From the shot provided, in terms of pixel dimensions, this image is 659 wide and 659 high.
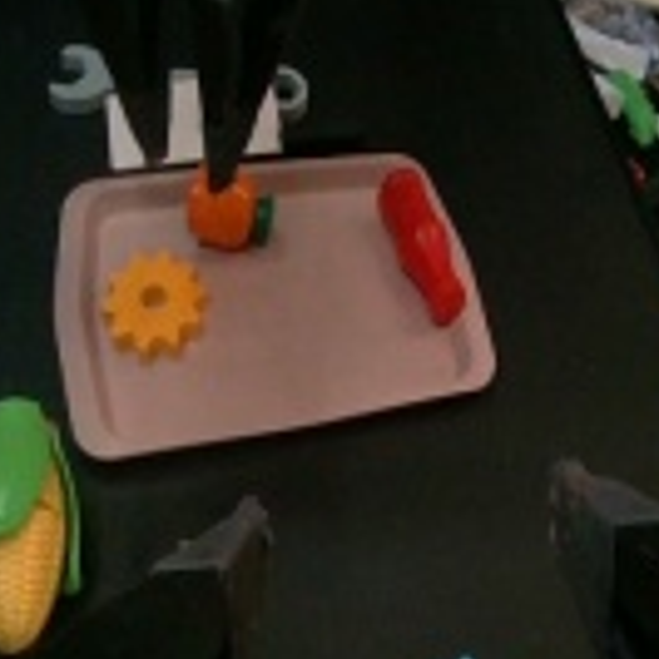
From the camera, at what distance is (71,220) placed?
1.501ft

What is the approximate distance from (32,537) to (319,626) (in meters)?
0.123

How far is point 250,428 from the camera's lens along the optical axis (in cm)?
39.1

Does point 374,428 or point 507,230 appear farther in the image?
point 507,230

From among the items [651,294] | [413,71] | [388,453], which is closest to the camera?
[388,453]

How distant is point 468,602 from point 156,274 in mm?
217

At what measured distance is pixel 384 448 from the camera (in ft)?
1.310

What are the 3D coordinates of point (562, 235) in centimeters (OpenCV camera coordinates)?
(15.3, -4.6, 50.3)

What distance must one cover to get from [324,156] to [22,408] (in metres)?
0.243

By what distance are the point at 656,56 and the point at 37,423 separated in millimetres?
924

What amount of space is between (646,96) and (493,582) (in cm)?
74.3

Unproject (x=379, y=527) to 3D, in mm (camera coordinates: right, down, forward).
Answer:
(24, 72, 373)

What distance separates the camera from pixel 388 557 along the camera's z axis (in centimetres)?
36.4

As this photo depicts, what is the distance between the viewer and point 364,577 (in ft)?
1.176

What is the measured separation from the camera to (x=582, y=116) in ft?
1.891

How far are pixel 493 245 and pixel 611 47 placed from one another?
636 mm

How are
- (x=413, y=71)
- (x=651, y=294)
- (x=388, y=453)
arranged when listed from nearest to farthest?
(x=388, y=453) < (x=651, y=294) < (x=413, y=71)

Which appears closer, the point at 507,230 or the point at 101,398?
the point at 101,398

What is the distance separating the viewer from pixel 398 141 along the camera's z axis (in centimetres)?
54.0

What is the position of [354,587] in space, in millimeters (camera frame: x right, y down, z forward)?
(12, 89, 355)

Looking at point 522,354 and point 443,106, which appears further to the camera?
point 443,106

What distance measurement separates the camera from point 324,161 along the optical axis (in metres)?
0.499

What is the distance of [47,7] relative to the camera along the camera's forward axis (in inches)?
22.72
